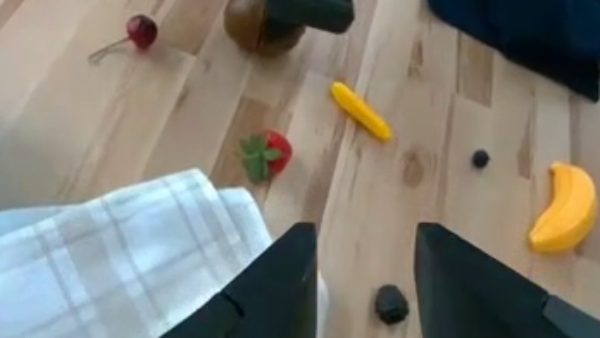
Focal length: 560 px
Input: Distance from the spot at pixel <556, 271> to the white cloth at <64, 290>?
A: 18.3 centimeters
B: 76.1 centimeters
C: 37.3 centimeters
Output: C
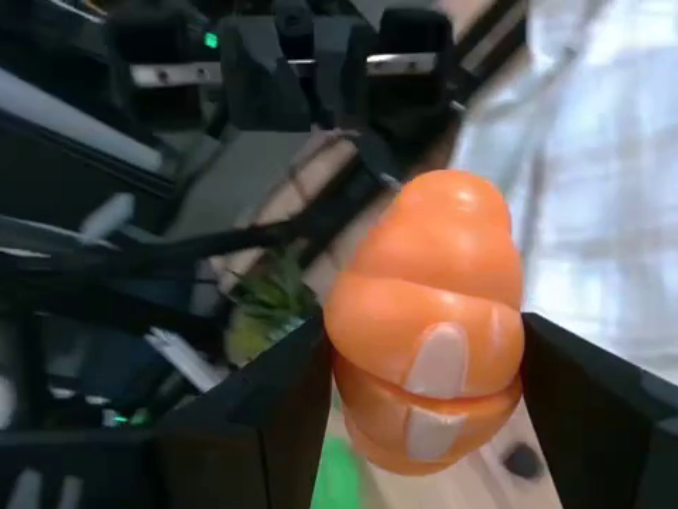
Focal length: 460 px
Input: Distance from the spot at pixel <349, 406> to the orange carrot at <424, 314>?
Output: 2.9 centimeters.
